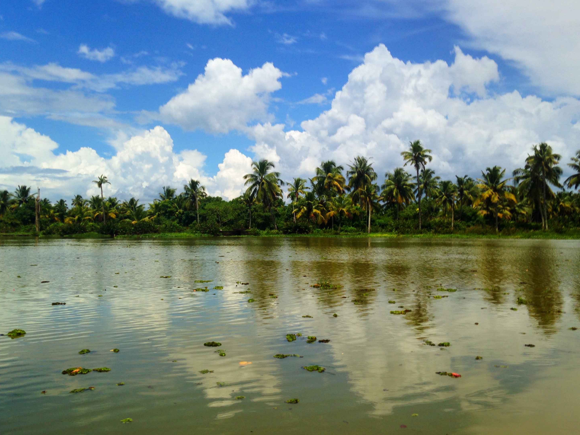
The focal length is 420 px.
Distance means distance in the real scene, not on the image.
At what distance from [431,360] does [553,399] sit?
1.89 metres

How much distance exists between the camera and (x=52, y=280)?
17.2m

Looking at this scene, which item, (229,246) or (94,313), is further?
(229,246)

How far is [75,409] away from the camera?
16.9 ft

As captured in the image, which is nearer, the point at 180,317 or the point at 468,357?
the point at 468,357

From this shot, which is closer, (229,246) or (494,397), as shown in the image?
(494,397)

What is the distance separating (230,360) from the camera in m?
6.97

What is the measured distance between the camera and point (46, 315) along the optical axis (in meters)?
10.6

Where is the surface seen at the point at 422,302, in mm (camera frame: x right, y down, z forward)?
(3788, 2428, 12077)

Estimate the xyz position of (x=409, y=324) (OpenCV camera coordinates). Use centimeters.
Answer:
(264, 236, 930)

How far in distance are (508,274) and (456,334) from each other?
39.8 feet

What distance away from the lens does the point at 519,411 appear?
4.86 meters

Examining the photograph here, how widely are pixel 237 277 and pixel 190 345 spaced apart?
10.5 m

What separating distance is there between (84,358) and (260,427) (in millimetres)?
4047

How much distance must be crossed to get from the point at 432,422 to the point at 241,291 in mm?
10241

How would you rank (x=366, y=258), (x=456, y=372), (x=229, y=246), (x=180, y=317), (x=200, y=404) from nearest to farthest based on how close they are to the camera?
(x=200, y=404)
(x=456, y=372)
(x=180, y=317)
(x=366, y=258)
(x=229, y=246)

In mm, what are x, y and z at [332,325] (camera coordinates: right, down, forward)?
(939, 2395, 9374)

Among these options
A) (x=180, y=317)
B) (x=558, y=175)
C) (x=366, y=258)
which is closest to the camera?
(x=180, y=317)

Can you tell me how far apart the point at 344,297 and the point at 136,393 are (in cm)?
825

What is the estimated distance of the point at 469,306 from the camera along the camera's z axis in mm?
11254

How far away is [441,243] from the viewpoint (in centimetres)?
4790

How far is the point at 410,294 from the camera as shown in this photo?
527 inches

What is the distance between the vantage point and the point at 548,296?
41.6ft
